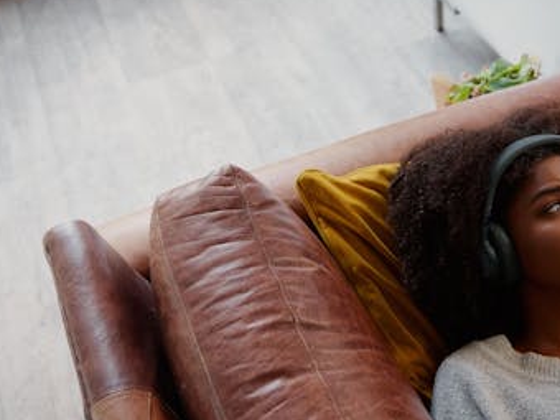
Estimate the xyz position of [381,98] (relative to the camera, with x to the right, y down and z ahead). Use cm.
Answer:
(34, -37, 249)

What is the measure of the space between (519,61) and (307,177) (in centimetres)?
108

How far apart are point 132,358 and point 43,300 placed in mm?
1233

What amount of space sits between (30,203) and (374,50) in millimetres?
1239

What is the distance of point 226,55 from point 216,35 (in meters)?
0.14

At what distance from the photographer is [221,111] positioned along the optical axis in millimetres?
2543

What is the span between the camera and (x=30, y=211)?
7.65ft

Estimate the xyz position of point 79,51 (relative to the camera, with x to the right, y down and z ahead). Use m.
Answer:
(-0.71, -0.57, 2.87)

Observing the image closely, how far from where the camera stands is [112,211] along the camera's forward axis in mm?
2275

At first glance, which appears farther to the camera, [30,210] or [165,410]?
[30,210]

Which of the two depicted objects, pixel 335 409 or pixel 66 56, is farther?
pixel 66 56

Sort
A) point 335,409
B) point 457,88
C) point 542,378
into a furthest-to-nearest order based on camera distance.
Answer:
point 457,88, point 542,378, point 335,409

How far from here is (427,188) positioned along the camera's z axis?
107 cm

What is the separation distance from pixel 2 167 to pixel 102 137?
1.03 ft

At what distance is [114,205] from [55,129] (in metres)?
0.45

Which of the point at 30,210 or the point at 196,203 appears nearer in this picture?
the point at 196,203

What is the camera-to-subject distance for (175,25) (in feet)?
9.58

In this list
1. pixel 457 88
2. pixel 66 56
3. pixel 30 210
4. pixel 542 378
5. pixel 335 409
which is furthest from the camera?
pixel 66 56

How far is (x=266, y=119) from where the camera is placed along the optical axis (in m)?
2.48

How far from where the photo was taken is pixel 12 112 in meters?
2.67

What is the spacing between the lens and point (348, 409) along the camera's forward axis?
83cm

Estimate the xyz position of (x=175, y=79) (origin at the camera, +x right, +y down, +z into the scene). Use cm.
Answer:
(-35, -44, 268)

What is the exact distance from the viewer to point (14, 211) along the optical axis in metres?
2.34
